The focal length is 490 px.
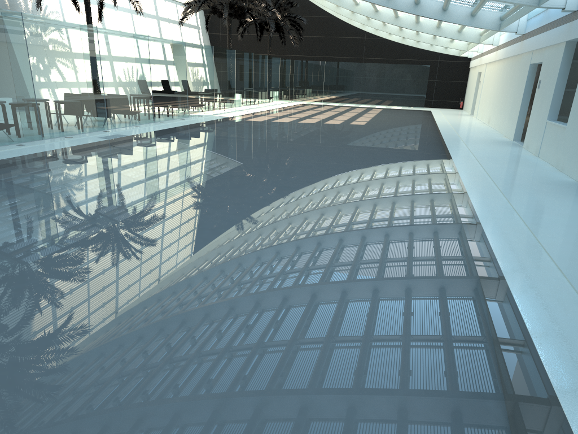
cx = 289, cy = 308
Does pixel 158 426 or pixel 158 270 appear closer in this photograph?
pixel 158 426

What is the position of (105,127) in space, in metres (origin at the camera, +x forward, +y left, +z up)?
(14.20, 5.30, 5.21)

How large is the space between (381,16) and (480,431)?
24.4 meters

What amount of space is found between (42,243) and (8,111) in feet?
24.9

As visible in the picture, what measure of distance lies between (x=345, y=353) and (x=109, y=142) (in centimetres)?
1117

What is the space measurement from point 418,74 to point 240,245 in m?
32.8

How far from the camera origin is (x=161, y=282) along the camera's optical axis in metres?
4.28

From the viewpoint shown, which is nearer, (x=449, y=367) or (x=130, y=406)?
(x=130, y=406)

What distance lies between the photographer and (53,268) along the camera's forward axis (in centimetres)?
449

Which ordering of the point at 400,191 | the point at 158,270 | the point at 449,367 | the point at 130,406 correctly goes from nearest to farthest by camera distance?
the point at 130,406 → the point at 449,367 → the point at 158,270 → the point at 400,191

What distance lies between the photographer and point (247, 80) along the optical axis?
2547 centimetres

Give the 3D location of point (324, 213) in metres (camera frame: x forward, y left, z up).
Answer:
(6.68, -0.49, 1.29)

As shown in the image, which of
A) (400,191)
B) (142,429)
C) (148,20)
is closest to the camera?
(142,429)

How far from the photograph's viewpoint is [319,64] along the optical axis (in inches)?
1342

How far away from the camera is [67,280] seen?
425 centimetres

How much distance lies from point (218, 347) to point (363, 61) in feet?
119

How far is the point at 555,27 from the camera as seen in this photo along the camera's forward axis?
1273cm

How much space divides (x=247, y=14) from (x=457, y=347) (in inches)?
1381

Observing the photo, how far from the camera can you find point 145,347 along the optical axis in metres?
3.28

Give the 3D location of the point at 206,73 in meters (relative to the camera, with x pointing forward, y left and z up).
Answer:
(20.49, 3.42, 9.77)

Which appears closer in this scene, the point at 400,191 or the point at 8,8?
the point at 400,191

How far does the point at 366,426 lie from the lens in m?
2.62

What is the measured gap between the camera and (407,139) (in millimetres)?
15720
